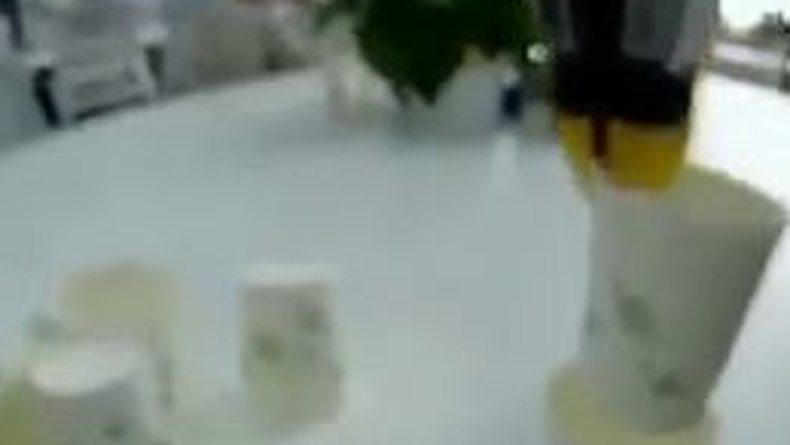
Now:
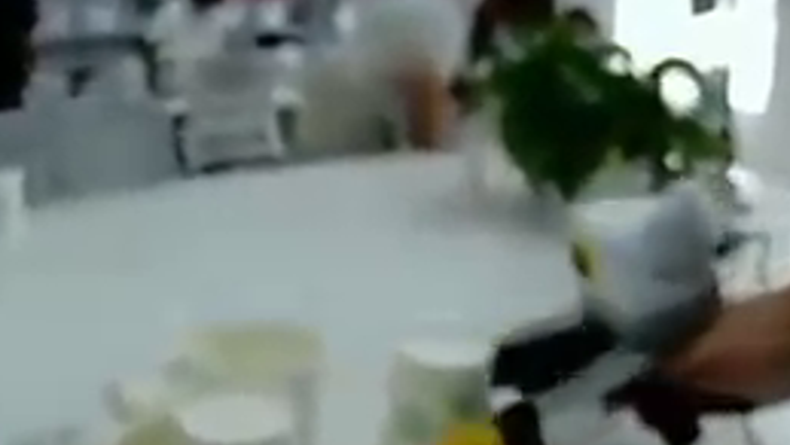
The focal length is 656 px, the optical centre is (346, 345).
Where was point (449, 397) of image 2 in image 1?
moved
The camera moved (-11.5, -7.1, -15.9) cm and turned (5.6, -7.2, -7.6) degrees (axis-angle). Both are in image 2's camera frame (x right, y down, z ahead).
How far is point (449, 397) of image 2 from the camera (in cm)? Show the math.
Match in image 1: it moved, so can't triangulate
Depth by eye ≈ 33.7 cm
